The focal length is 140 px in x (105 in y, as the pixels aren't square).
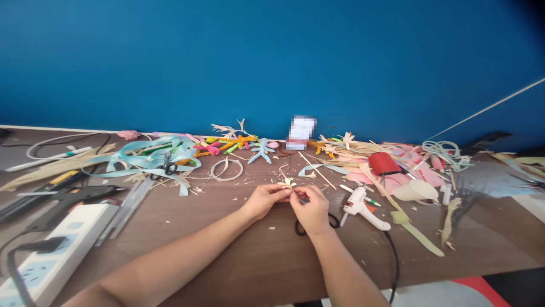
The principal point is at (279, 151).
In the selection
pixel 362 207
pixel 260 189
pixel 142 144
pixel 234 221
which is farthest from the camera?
pixel 142 144

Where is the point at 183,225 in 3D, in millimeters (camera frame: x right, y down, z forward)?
(-197, 203, 284)

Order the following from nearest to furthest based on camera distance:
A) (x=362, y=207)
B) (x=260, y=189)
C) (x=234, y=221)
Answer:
(x=234, y=221) → (x=260, y=189) → (x=362, y=207)

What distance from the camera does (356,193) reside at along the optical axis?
1.238ft

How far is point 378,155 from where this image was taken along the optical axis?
46.2 centimetres

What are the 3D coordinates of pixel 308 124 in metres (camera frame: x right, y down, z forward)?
(0.092, -0.111, 0.432)

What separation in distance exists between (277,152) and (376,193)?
1.143ft

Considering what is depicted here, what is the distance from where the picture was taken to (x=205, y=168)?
39.2 cm

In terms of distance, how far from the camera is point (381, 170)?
429 millimetres

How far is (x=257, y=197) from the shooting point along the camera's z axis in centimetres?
28.7

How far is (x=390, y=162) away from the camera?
1.414 ft

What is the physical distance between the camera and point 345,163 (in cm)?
46.7

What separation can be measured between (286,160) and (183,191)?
0.299 meters

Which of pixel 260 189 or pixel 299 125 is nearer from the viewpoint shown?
pixel 260 189

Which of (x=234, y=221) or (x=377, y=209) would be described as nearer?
(x=234, y=221)

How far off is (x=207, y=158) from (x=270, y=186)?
9.38 inches

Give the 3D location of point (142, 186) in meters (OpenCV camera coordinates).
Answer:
(-0.325, 0.112, 0.328)

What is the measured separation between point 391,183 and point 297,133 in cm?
37.8

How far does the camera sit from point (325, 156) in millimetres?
501

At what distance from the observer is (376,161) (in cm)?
45.2

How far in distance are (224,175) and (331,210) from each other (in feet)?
1.028

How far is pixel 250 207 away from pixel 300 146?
30.6 centimetres
